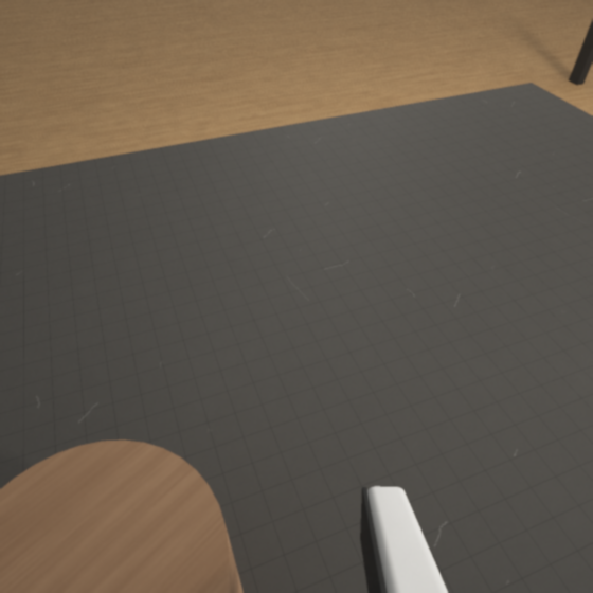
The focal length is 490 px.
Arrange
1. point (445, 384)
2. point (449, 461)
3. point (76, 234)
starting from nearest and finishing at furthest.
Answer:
point (449, 461), point (445, 384), point (76, 234)

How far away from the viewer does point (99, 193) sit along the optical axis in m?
0.269

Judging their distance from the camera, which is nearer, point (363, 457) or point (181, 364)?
point (363, 457)

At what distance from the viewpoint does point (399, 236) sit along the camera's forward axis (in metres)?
0.243

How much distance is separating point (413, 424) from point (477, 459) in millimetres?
23

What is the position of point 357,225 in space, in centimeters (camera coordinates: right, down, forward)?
(3.1, -3.7, 24.9)

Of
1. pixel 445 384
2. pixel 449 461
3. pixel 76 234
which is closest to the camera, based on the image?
pixel 449 461

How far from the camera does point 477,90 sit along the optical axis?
7.934 ft

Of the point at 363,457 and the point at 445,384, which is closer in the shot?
the point at 363,457

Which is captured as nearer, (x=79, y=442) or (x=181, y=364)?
(x=79, y=442)

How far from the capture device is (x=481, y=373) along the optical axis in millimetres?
184

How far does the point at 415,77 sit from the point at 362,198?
2.574 metres

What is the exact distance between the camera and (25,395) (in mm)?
176

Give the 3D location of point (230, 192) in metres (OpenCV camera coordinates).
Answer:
(-0.037, -0.058, 0.270)

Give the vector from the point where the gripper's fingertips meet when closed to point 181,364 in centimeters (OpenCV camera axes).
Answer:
(-1.1, -1.6, 8.9)

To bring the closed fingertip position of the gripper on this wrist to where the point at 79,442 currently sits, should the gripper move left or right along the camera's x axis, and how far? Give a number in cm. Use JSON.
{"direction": "left", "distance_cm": 3.9}

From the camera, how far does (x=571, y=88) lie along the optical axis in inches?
96.17

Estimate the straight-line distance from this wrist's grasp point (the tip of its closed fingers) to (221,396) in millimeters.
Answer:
79

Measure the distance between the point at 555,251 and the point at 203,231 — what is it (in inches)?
6.78

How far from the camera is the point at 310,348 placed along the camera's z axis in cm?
19.2

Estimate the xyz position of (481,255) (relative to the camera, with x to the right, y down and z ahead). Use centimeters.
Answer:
(8.8, -1.9, 23.3)

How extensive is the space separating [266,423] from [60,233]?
0.151 meters

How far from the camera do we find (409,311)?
0.207 metres

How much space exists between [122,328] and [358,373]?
97mm

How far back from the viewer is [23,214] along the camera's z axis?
254mm

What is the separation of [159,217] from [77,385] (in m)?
0.105
